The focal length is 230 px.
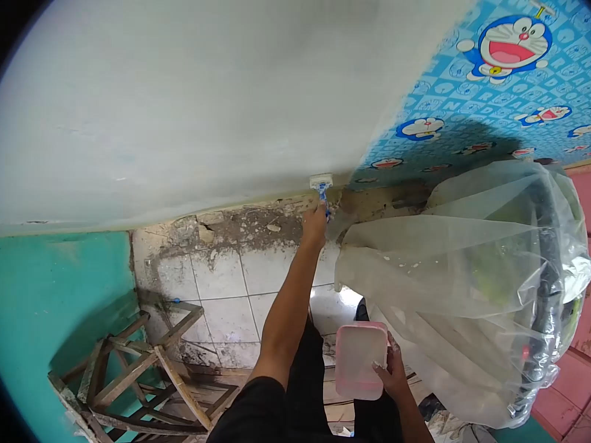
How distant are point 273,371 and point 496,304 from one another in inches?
13.91

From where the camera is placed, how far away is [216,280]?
45.08 inches

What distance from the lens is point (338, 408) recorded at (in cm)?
106.3

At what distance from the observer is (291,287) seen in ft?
1.524

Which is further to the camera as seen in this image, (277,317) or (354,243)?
(354,243)

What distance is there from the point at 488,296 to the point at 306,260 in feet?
1.191

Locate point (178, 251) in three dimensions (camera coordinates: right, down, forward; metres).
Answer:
(-0.680, 0.163, 1.181)

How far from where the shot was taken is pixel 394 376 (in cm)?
36.2

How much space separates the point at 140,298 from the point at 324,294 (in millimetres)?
1219

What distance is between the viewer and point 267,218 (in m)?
1.115

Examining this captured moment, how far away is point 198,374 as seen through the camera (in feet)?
3.737

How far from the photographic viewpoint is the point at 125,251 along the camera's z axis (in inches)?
45.50

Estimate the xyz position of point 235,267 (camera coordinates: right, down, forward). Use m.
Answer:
(-0.311, 0.235, 1.129)

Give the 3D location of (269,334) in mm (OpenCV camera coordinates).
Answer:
(-57, 225, 416)

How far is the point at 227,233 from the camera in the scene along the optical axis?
1.134 meters

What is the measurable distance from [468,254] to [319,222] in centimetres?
34.3

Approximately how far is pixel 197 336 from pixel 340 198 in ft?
3.750

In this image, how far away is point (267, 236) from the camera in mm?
1113

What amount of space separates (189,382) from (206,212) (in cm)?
117.4
